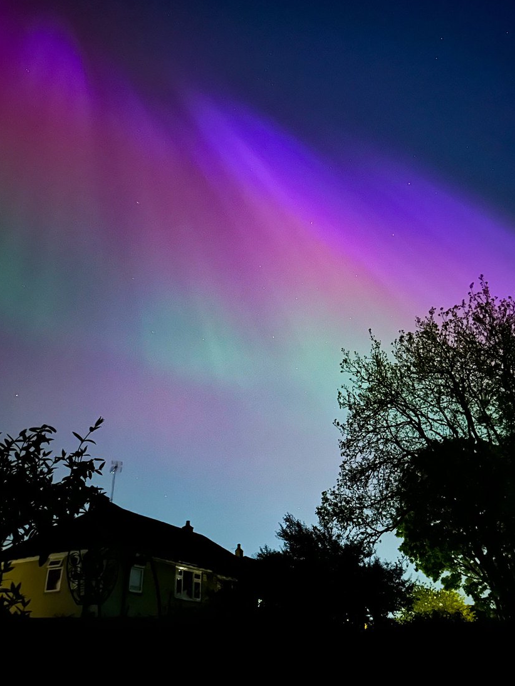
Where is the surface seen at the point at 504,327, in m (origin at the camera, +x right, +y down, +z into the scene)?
(13.75, -0.89, 26.59)

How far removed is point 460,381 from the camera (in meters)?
27.9

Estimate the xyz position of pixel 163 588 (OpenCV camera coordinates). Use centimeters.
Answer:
(-620, 1617, 3111)

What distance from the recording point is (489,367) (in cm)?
2650

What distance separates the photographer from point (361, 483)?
28633mm

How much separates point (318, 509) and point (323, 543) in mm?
3129

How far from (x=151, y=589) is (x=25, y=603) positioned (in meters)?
25.6

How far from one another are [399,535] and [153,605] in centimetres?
1967

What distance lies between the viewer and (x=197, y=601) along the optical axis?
33.0 meters

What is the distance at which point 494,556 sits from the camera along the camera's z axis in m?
26.7

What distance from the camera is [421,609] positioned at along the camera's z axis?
207 ft

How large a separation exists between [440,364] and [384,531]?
10.3 m

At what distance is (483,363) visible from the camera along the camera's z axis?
26825 mm

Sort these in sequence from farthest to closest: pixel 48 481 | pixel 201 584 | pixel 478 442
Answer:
pixel 201 584 → pixel 478 442 → pixel 48 481

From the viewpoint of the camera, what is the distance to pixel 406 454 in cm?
2869

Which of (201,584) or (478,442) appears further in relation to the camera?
(201,584)

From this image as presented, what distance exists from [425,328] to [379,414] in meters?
5.93

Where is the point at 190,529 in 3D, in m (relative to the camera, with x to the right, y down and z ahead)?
(-6.31, 17.52, 44.38)

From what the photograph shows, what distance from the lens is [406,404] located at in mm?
29242

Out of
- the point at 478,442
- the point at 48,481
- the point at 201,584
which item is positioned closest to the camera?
the point at 48,481

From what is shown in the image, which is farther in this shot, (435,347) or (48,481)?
(435,347)

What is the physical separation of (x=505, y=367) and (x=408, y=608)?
53.1ft

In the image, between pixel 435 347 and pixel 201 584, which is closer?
pixel 435 347
